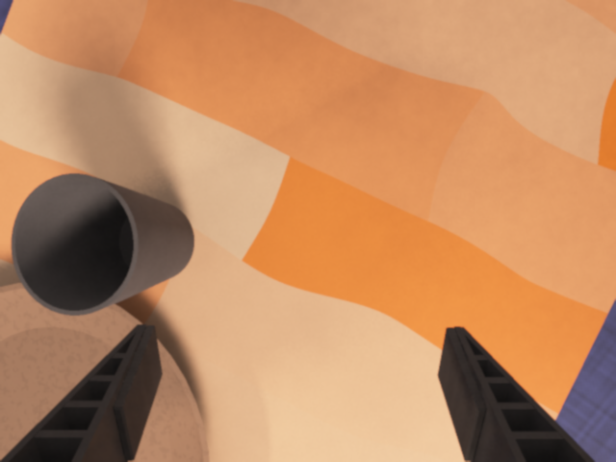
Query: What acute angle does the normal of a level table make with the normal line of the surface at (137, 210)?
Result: about 85°
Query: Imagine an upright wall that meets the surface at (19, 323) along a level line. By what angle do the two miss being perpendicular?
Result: about 22°
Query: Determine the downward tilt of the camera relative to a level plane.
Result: about 79°
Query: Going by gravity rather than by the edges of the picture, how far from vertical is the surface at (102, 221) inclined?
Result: about 6°
